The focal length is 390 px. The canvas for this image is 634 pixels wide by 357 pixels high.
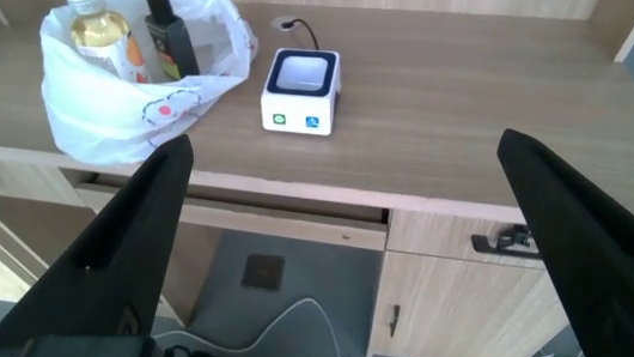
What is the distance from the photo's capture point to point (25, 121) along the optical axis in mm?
522

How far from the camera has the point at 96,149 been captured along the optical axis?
473 millimetres

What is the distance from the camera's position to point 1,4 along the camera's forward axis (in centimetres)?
73.1

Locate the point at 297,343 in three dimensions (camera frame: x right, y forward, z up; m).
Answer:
(-0.055, 1.095, -0.457)

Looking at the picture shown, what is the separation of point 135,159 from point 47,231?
2.048 feet

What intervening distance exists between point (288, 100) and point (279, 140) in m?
0.055

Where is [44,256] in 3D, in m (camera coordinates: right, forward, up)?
(-0.660, 0.936, -0.190)

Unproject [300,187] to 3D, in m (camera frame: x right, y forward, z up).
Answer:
(-0.019, 0.450, -0.010)

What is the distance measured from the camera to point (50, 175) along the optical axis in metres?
0.553

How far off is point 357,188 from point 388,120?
0.123 m

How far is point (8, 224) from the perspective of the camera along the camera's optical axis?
829 millimetres

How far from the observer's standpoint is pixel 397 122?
51.2 centimetres

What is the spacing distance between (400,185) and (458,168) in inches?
3.08

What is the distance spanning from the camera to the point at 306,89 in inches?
20.09

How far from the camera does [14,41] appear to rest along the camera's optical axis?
0.646m

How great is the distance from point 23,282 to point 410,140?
0.969 metres

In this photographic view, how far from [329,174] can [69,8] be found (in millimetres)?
409

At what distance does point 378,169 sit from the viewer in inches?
18.22
